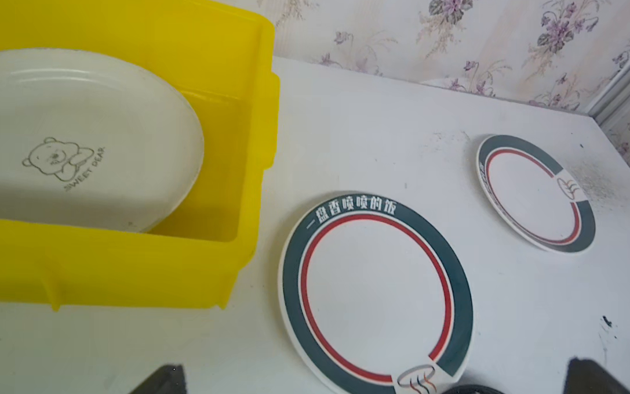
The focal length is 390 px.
* **further back: the spot at pixel (507, 234) or the spot at pixel (288, 25):** the spot at pixel (288, 25)
* **which farther the spot at pixel (204, 24) or the spot at pixel (196, 261):** the spot at pixel (204, 24)
* **line length the spot at pixel (445, 297) to the spot at pixel (432, 314):** 2.1 cm
